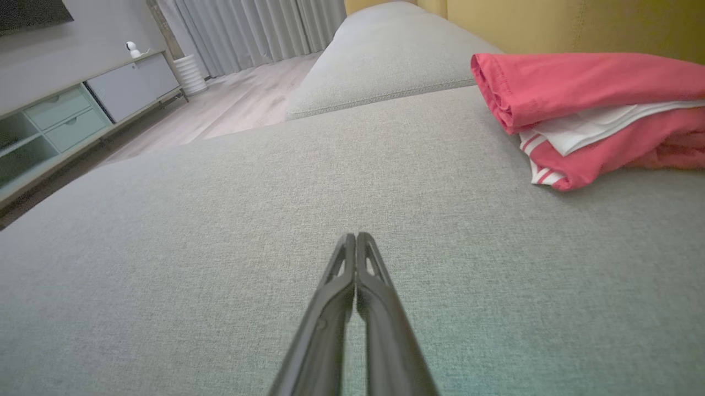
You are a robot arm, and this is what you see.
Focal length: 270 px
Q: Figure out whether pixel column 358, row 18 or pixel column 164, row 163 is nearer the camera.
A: pixel column 164, row 163
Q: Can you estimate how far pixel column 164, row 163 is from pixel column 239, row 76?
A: ~11.3 ft
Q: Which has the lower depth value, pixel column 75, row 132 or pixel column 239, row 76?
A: pixel column 75, row 132
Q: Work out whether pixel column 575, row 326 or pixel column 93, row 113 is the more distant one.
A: pixel column 93, row 113
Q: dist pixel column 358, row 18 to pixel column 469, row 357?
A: ~6.6 ft
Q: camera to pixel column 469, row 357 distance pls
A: ~0.5 ft
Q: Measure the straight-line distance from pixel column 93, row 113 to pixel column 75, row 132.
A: ~0.7 ft
